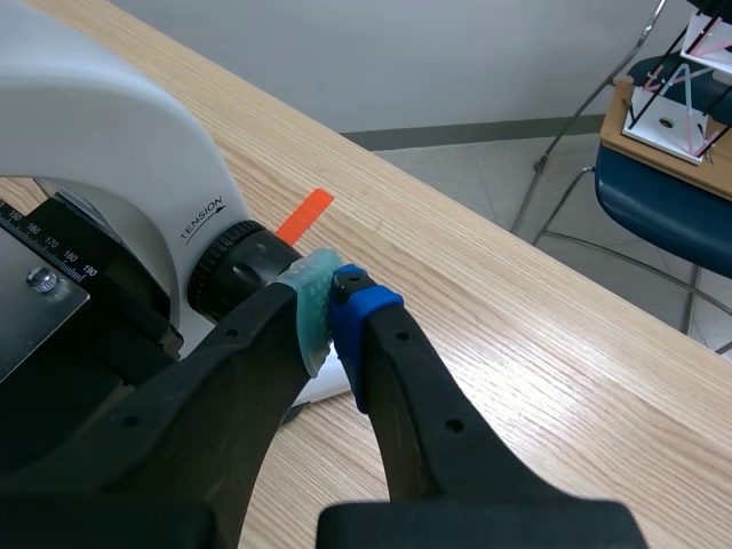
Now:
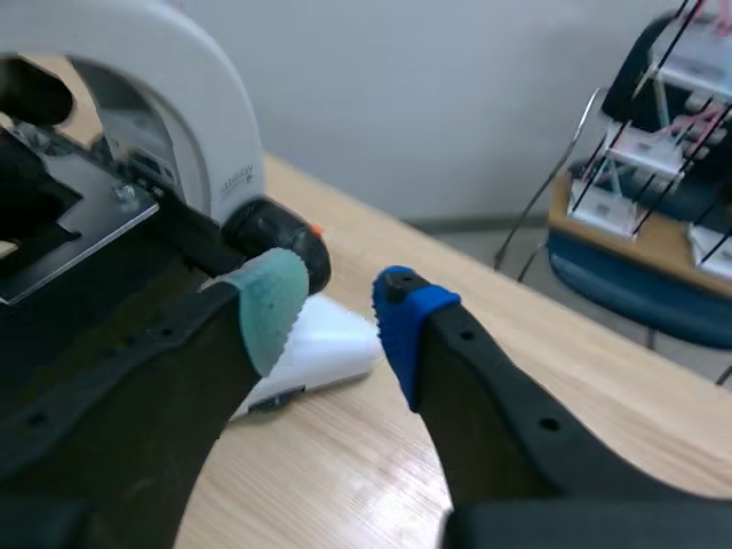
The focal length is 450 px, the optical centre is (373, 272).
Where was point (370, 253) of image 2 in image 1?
[386, 226]
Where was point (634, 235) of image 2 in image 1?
[699, 158]
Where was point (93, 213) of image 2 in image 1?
[11, 314]
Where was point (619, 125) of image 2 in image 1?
[705, 20]
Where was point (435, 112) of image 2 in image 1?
[476, 2]
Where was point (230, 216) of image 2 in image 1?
[198, 259]
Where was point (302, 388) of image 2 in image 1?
[306, 403]
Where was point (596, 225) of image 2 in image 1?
[655, 145]
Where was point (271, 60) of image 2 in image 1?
out of view
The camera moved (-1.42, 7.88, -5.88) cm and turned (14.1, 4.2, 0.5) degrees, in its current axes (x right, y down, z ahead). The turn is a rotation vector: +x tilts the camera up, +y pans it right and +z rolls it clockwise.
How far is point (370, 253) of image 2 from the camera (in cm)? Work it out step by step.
Same point in image 1: (386, 226)
Lens distortion: small
With the camera's turn undone = (386, 226) rotated by (-14.1, -4.2, -0.5) degrees = (353, 337)
Parallax in y = 337 − 253 = 84 px
Pixels from centre = 337 − 272 = 65 px
Depth = (focal length × move down − pixels from centre × move ahead) ÷ parallax = (450 × 7.88 − 65 × (-5.88)) ÷ 84 = (3546 − (-382.2)) ÷ 84 = 3928.2 ÷ 84 = 46.8 cm
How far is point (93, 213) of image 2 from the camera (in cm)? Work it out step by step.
Same point in image 1: (11, 314)
Lens distortion: small
With the camera's turn undone = (11, 314) rotated by (-14.1, -4.2, -0.5) degrees = (-70, 442)
Parallax in y = 442 − 213 = 229 px
Pixels from centre = 442 − 272 = 170 px
Depth = (focal length × move down − pixels from centre × move ahead) ÷ parallax = (450 × 7.88 − 170 × (-5.88)) ÷ 229 = (3546 − (-999.6)) ÷ 229 = 4545.6 ÷ 229 = 19.8 cm
